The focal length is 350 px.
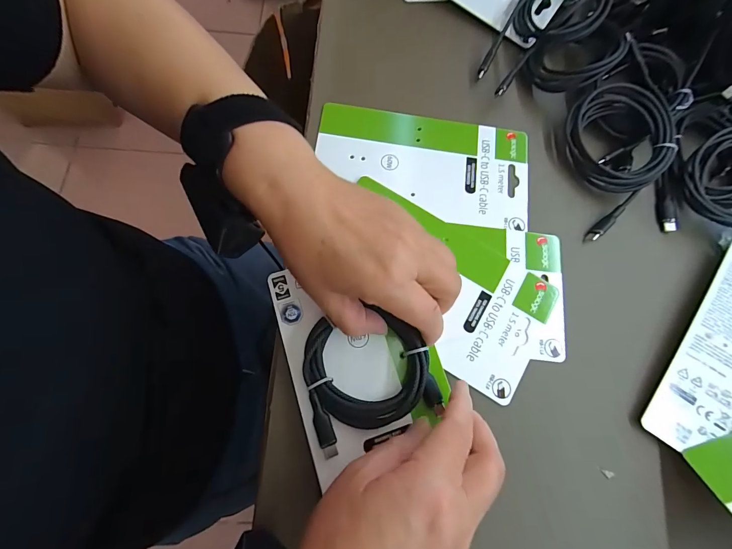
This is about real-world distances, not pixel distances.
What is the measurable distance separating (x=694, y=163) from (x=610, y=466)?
25.1 centimetres

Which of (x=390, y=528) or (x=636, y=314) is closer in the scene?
(x=390, y=528)

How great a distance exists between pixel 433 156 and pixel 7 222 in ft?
1.014

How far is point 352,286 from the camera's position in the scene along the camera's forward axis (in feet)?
0.617

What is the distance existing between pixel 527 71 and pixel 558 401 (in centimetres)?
28.6

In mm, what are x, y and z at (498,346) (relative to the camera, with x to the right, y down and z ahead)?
(98, 53, 253)

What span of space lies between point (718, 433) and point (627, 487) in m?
0.072

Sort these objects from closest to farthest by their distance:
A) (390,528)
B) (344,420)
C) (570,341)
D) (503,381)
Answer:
(390,528), (344,420), (503,381), (570,341)

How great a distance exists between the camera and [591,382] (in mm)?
261

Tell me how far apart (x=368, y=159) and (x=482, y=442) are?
22.2cm

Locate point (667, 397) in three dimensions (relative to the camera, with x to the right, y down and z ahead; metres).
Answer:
(0.212, 0.086, 0.242)

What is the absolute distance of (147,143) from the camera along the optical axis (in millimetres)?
1082

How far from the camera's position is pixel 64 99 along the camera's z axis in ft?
3.343

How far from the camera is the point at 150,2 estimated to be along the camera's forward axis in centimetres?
20.6

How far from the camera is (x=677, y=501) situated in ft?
0.748

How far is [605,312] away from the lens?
27.2 cm

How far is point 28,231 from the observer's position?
236 millimetres

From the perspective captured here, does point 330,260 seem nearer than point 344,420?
Yes

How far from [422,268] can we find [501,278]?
0.332 feet

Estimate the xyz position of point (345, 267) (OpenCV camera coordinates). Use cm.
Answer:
(-1.0, -0.4, 18.3)

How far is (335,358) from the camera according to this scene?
23.5 cm

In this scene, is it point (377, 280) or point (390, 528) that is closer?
point (390, 528)

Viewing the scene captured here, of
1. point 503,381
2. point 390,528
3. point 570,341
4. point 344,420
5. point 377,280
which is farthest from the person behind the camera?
point 570,341
